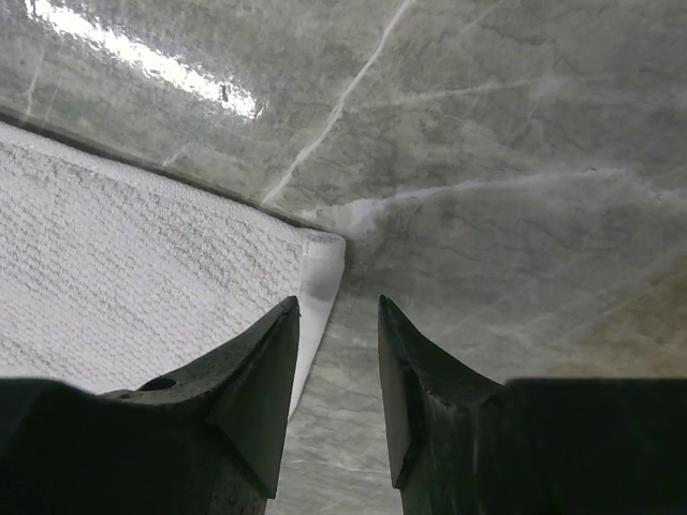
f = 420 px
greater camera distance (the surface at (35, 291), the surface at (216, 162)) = The surface at (35, 291)
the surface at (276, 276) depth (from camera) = 16.3 cm
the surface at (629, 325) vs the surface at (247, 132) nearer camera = The surface at (247, 132)
